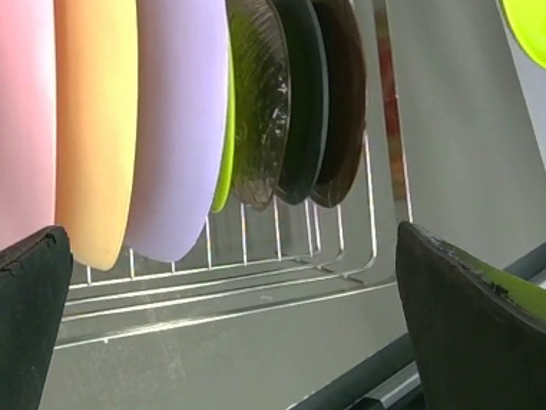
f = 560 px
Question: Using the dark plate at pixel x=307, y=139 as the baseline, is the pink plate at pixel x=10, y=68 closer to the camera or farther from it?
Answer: Closer

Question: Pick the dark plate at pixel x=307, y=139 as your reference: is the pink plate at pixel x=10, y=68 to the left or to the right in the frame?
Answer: Left

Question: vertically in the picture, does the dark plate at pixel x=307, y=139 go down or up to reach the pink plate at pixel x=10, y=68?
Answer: Up

